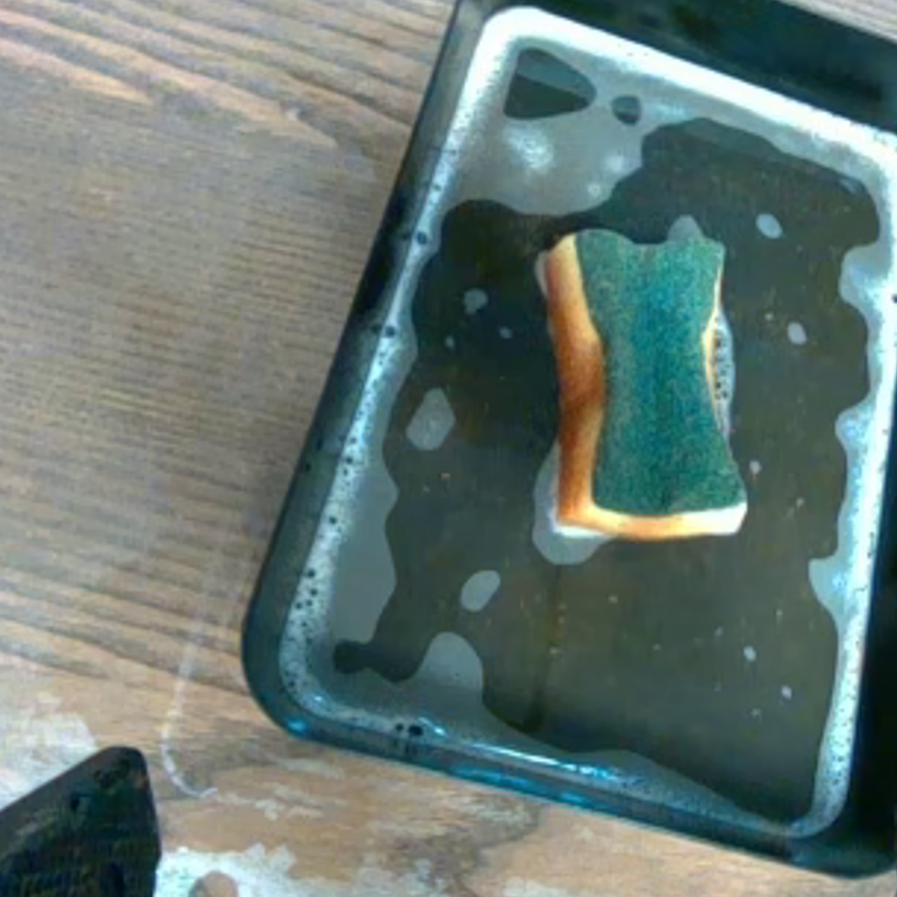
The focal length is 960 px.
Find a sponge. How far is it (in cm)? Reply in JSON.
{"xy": [651, 486], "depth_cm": 27.4}
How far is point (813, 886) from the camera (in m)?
0.28
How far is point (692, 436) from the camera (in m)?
0.28
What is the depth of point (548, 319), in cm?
31.1
